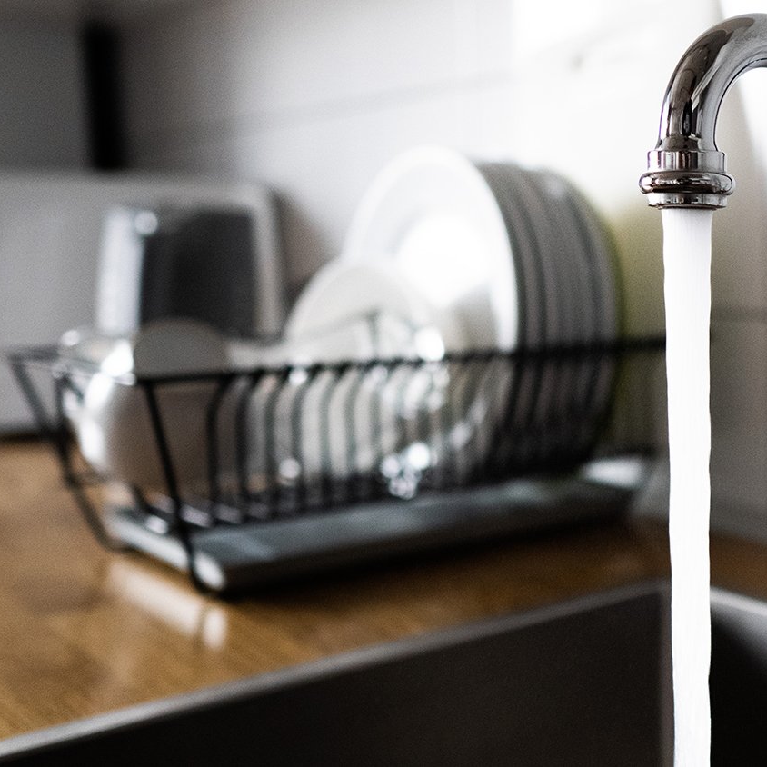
**How far away from the viewer does the black wire dish rack sit?**
133 cm

**Give the depth of the white plate near (x=442, y=242) relative to the camera.**
137 cm

**what is distance between the plastic drip tray near (x=378, y=526) and the white plate near (x=442, y=242)**
23 cm

